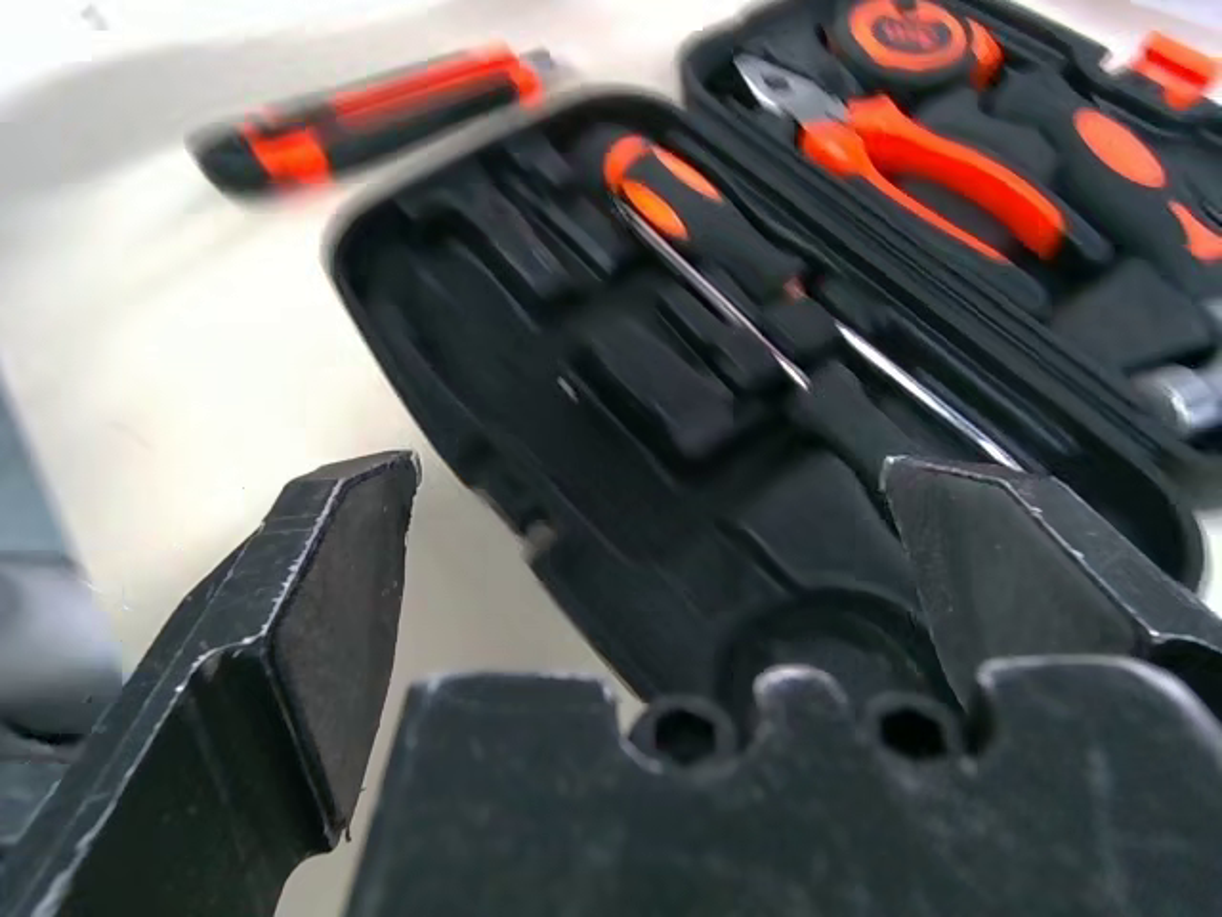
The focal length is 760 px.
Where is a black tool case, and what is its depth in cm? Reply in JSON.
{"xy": [718, 545], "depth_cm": 19.8}
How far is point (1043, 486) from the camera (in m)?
0.074
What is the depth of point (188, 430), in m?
0.237
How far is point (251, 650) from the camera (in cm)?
5.7
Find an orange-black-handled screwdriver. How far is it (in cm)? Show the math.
Location: (316, 138)
Edge pixels: (203, 171), (546, 72)
Apparent size = √((546 − 203)² + (171 − 72)²) = 357 px
True size ≈ 14.4 cm
Depth = focal length × true size / apparent size = 760 × 14.4 / 357 = 30.7 cm
